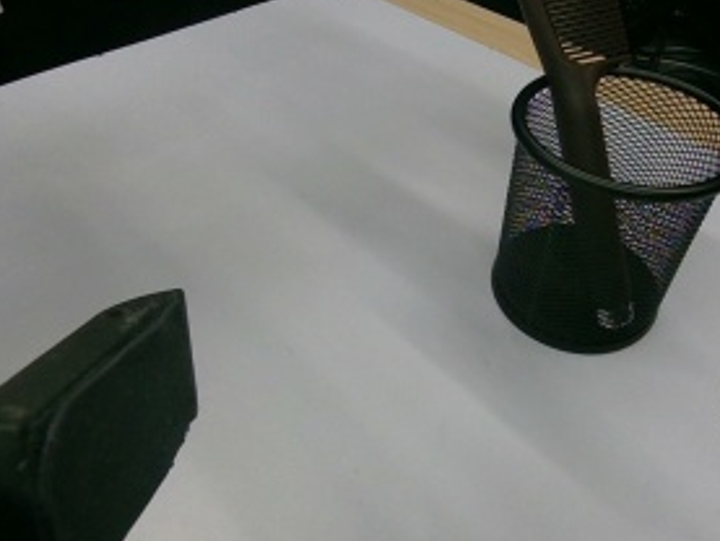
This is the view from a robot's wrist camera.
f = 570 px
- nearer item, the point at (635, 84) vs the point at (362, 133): the point at (635, 84)
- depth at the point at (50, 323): 283 mm
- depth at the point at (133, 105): 414 mm
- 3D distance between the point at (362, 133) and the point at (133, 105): 166 mm
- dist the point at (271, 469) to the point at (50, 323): 137 mm
